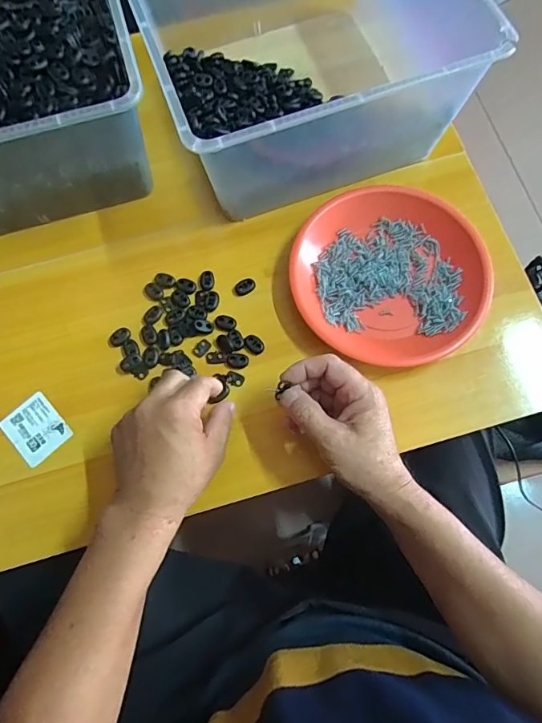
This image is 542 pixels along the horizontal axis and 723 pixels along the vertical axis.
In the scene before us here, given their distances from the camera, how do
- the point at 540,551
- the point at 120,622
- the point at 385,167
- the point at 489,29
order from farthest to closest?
the point at 540,551
the point at 385,167
the point at 489,29
the point at 120,622

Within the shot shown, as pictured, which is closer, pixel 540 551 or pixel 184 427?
pixel 184 427

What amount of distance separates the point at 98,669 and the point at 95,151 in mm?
441

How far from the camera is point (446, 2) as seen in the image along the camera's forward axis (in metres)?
0.44

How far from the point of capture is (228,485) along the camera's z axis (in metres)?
0.42

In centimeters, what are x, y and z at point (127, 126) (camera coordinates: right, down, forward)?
(-13.7, -22.5, 44.4)

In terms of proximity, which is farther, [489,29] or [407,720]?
[489,29]

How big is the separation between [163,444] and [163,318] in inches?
6.46

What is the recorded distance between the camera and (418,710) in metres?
0.30

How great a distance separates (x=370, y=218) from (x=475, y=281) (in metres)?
0.13

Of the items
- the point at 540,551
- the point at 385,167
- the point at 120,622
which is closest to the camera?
the point at 120,622

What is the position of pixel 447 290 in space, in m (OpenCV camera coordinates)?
(0.180, -0.072, 0.472)

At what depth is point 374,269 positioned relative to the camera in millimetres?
477

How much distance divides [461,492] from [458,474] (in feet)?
0.06

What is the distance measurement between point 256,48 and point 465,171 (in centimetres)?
29.8

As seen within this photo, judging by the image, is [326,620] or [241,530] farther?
[241,530]

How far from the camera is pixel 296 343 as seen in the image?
0.47 m

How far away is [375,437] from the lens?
0.37m

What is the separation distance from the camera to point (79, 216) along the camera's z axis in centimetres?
51.3

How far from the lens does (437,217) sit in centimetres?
48.5

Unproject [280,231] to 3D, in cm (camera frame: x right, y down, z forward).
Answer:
(1.1, -15.2, 54.2)

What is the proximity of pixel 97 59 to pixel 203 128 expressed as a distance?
12.2cm

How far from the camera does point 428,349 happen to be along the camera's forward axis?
448 millimetres
